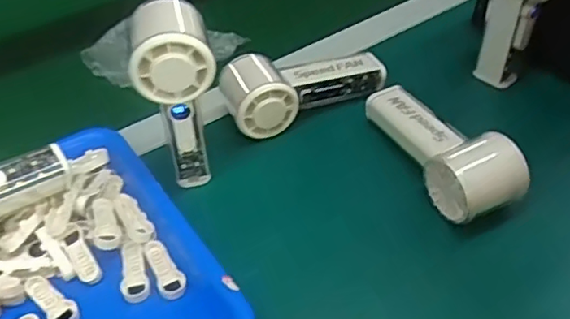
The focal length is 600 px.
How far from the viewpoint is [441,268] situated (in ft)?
1.529

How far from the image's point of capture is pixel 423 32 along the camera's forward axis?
0.668 meters

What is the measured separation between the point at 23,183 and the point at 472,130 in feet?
1.359

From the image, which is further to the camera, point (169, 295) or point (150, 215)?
point (150, 215)

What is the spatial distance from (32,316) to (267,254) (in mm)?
184

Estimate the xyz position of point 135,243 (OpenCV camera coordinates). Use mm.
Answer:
(-112, 62, 446)

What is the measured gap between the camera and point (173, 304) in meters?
0.420

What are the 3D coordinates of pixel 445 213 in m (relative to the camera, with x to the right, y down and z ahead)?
(0.125, 0.042, 0.467)

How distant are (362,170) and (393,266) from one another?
0.086 m

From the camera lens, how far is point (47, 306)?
1.363ft

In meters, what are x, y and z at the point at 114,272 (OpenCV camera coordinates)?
(-0.124, 0.082, 0.434)

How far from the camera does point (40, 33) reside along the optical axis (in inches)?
30.94

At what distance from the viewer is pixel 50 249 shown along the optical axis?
0.438 m

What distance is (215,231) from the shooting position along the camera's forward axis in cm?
51.4

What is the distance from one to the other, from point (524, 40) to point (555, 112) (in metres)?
0.076

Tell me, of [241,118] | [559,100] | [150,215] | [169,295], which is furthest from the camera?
[559,100]

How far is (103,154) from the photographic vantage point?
0.502 m

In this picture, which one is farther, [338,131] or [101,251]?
[338,131]

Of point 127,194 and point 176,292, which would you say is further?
point 127,194

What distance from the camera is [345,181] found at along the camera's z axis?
0.511m

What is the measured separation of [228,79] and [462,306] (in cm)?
27.5

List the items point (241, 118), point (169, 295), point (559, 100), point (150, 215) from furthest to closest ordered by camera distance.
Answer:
point (559, 100)
point (241, 118)
point (150, 215)
point (169, 295)

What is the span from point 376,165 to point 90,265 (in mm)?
242
